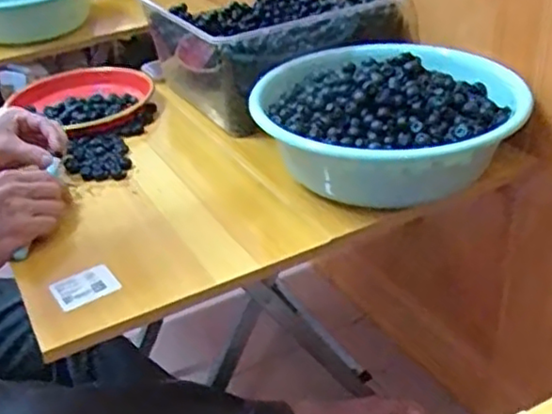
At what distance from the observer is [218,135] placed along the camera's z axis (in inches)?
37.22

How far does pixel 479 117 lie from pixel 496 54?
0.162 meters

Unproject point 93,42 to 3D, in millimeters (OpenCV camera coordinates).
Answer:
(-452, -407, 1659)

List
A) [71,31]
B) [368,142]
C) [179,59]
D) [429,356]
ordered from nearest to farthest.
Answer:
[368,142] → [179,59] → [429,356] → [71,31]

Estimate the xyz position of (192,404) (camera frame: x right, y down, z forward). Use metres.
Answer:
(-0.112, 0.265, 0.905)

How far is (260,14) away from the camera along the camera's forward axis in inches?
45.45

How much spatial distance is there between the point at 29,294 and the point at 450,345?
720 mm

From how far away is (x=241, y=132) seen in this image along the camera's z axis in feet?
3.044

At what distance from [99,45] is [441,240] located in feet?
3.333

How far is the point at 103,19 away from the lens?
64.80 inches

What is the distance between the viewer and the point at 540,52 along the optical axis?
2.534ft

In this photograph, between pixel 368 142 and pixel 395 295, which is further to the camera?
pixel 395 295

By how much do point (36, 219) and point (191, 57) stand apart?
0.502 metres

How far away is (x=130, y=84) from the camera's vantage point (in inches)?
42.18

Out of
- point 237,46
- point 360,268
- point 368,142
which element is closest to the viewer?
point 368,142

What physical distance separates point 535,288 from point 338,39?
16.78 inches

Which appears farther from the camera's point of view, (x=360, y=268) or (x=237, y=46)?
(x=360, y=268)

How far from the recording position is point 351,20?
939mm

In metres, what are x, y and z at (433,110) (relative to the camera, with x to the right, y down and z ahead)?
(0.166, -0.102, 0.724)

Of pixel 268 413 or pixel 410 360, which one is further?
pixel 410 360

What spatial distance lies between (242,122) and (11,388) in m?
0.439

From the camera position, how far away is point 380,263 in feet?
4.294

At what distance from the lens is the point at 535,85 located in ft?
2.593
